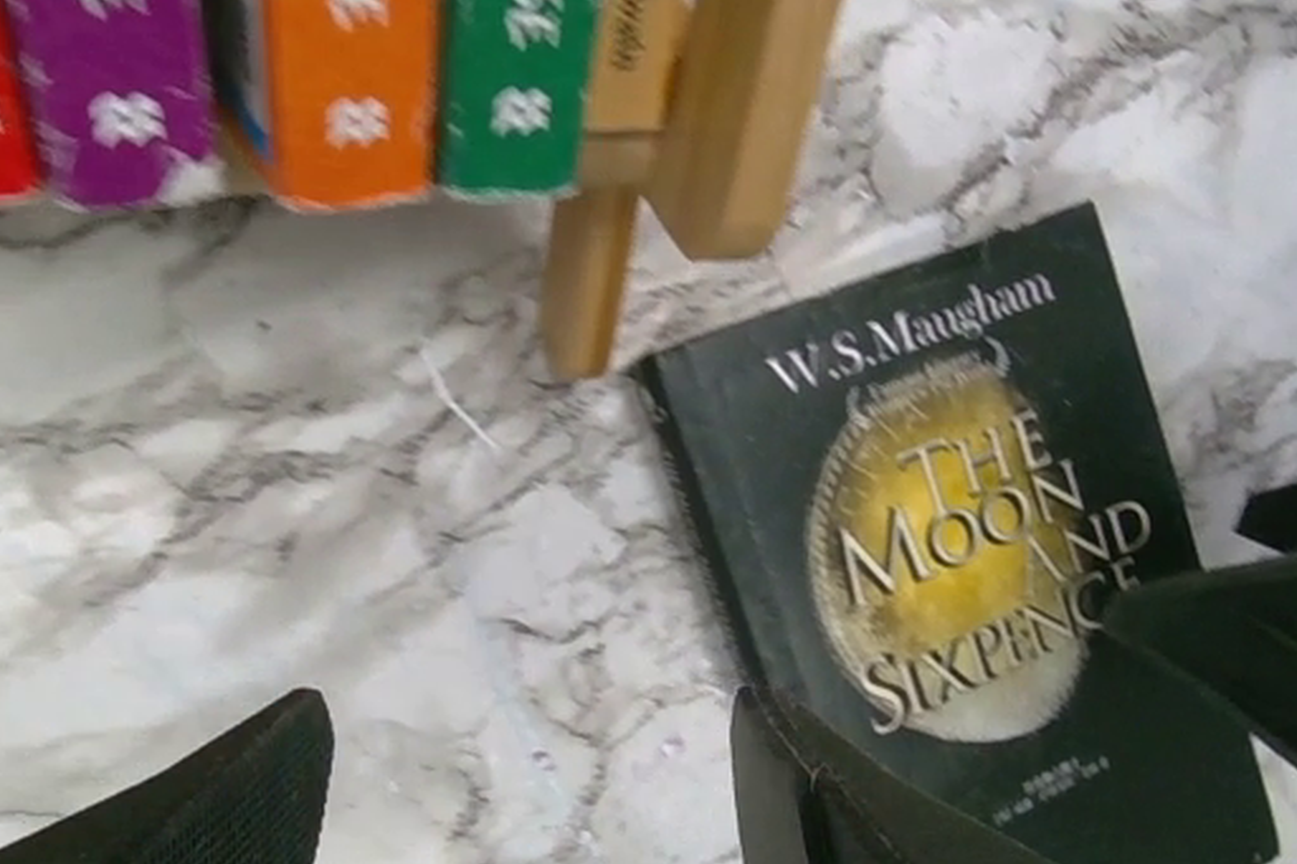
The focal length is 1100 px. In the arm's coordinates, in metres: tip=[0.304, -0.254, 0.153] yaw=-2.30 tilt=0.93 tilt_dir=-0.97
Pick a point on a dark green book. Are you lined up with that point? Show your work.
Dark green book: at (910, 432)
Spot straight below the gripper: (385, 653)
Offset right in the picture ≈ 0.143 m
Offset up in the picture ≈ 0.061 m
Picture right, in the arm's axes = (cos(yaw), sin(yaw)) = (cos(-2.30), sin(-2.30)) = (-0.666, -0.746)
Picture up, in the arm's axes = (-sin(yaw), cos(yaw)) = (0.746, -0.666)
Move = offset right × picture right + offset up × picture up = 0.143 × (-0.666, -0.746) + 0.061 × (0.746, -0.666) = (-0.050, -0.147) m
New position = tip + move = (0.304, -0.254) + (-0.050, -0.147) = (0.254, -0.401) m
Length of the move = √((-0.050)² + (-0.147)²) = 0.155 m
Lined up (within 0.02 m)? 0.155 ≥ 0.02, so no
